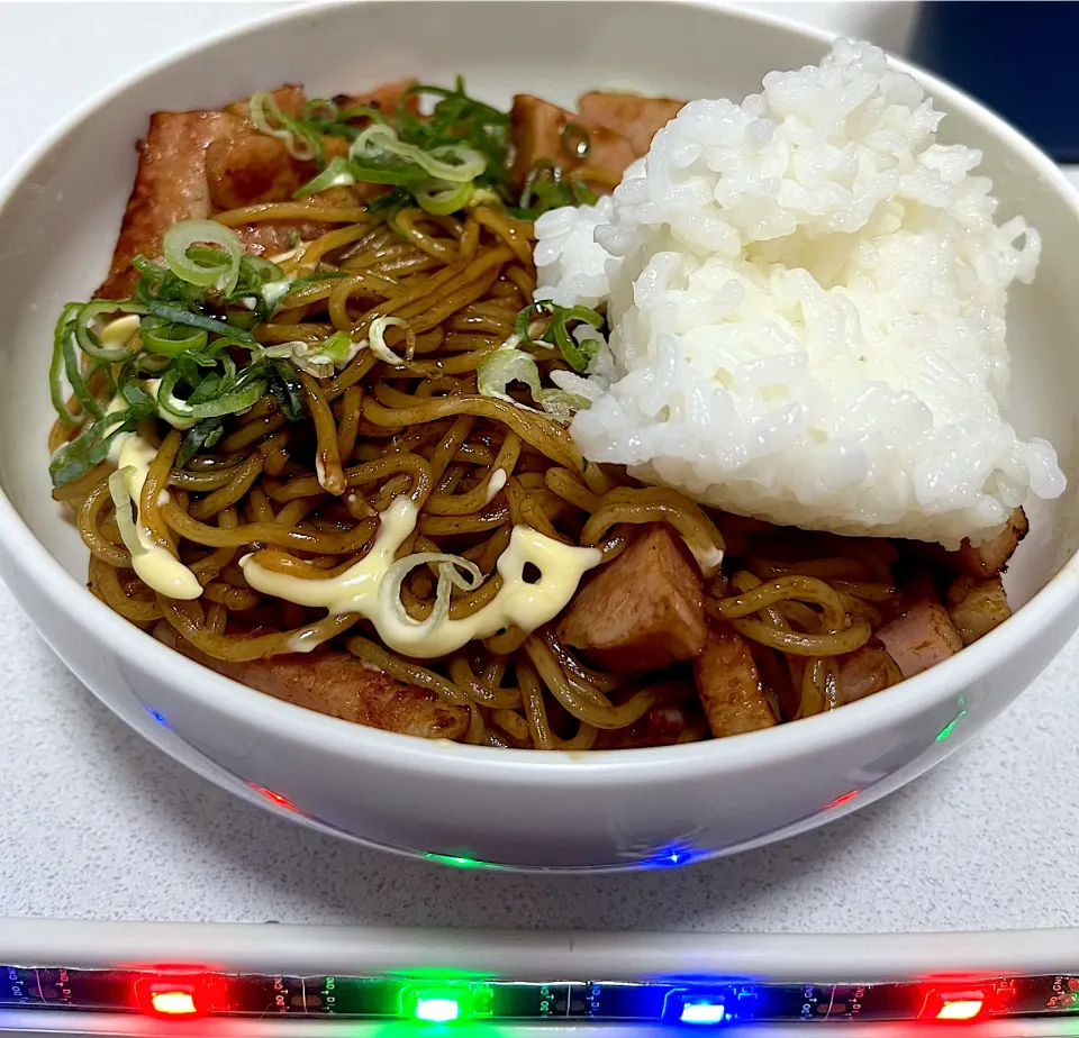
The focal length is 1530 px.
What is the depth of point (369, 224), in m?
0.260
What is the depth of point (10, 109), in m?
0.332
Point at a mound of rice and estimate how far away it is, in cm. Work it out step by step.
Pixel: (805, 311)
Endpoints: (652, 145), (1003, 522)
Size in pixels = sqrt((1003 - 652)^2 + (522 - 145)^2) = 515 px
True size: about 7.3 cm
Distance = focal length * true size / size in pixels = 1530 * 7.3 / 515 = 21.7 cm
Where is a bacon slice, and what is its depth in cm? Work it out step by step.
Pixel: (338, 689)
Endpoints: (154, 635), (467, 725)
Size in pixels = sqrt((467 - 154)^2 + (725 - 635)^2) = 326 px
True size: about 4.6 cm
Distance = focal length * true size / size in pixels = 1530 * 4.6 / 326 = 21.6 cm
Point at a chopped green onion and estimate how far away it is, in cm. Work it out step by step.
Pixel: (418, 155)
Endpoints: (353, 140), (483, 170)
Size in pixels = sqrt((483 - 353)^2 + (170 - 140)^2) = 133 px
True size: about 2.3 cm
Distance = focal length * true size / size in pixels = 1530 * 2.3 / 133 = 26.5 cm
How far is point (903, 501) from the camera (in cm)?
20.7
